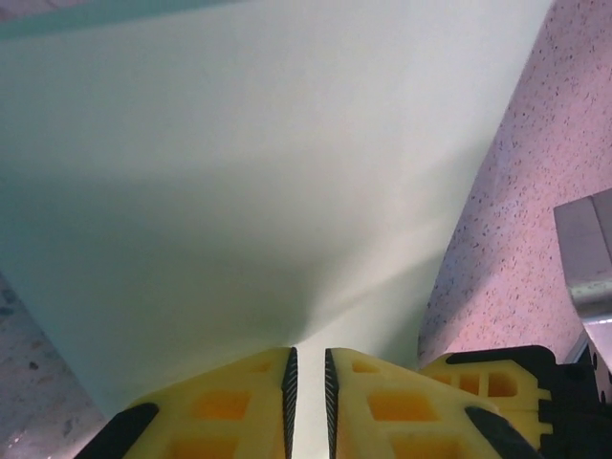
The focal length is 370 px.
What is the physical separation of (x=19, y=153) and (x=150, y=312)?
0.040 m

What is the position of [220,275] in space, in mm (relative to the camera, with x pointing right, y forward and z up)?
(-21, 91, -11)

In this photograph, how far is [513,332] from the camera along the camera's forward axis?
246mm

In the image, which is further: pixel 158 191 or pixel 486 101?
pixel 486 101

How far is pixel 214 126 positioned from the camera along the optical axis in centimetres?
8.0

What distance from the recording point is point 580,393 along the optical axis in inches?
4.60

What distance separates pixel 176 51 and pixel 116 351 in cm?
6.4

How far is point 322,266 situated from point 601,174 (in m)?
0.300

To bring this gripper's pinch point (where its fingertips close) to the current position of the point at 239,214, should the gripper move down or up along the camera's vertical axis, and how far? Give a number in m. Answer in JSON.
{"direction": "up", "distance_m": 0.038}

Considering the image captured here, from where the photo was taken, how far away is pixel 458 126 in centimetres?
14.9

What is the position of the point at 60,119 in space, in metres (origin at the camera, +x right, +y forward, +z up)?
(-0.041, 0.061, 0.018)

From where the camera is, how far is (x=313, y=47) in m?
0.093

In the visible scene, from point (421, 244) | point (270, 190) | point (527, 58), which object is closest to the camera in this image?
point (270, 190)

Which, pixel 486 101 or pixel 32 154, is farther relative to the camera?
pixel 486 101

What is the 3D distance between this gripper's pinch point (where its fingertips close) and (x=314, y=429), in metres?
0.051

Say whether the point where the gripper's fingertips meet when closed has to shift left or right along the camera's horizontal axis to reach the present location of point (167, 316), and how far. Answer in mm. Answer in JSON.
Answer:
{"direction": "left", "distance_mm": 33}

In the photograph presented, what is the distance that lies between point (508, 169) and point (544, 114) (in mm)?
45

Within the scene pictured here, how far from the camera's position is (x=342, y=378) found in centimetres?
7.2

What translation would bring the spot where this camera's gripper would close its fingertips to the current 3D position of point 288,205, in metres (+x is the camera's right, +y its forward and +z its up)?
(-0.006, 0.006, 0.041)

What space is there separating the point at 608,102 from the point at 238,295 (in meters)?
0.312

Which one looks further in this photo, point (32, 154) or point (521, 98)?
point (521, 98)

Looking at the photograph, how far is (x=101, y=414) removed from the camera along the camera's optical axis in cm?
8.3

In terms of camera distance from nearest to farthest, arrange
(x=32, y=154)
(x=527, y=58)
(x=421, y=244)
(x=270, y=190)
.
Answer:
(x=32, y=154), (x=270, y=190), (x=421, y=244), (x=527, y=58)

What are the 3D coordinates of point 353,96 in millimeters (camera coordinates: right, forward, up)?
(14, 107, 38)

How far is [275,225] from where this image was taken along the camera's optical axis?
3.86 inches

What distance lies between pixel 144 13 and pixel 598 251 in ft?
0.357

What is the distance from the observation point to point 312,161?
0.331 ft
